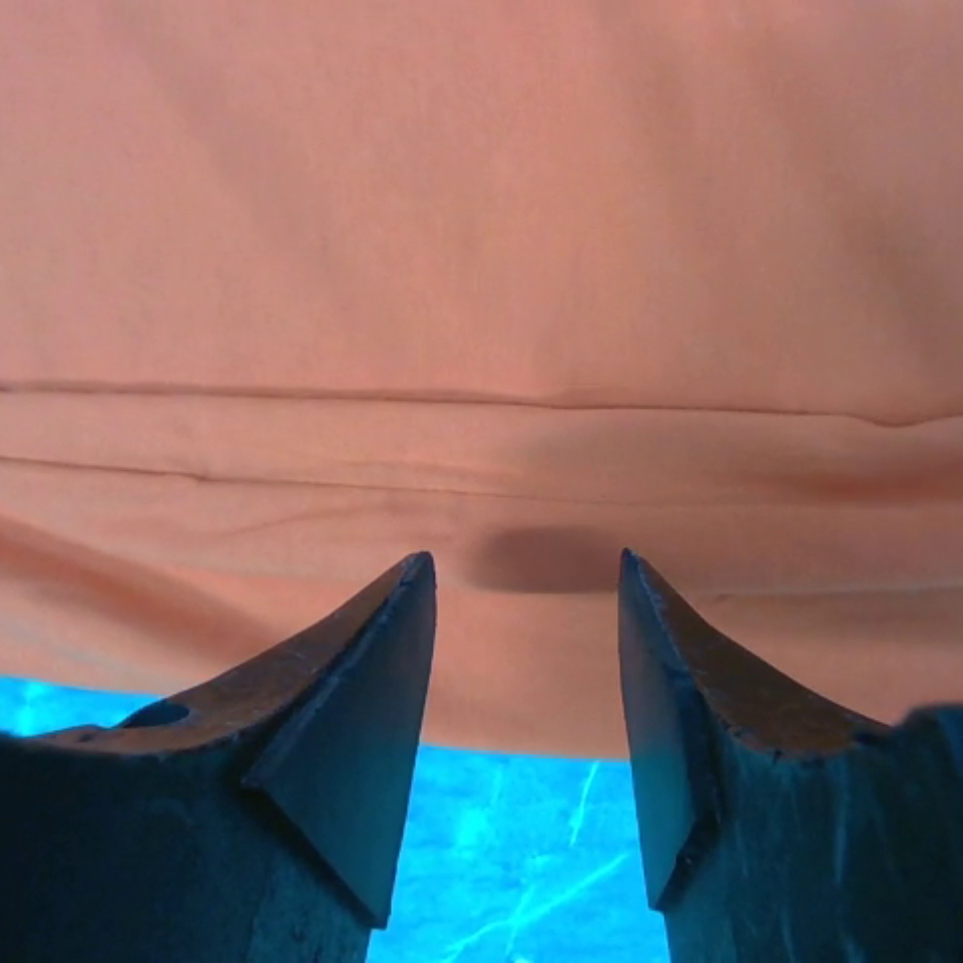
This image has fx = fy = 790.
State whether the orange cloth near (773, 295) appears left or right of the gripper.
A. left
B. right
B.

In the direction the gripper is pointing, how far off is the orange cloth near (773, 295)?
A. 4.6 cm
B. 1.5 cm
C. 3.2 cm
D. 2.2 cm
A.

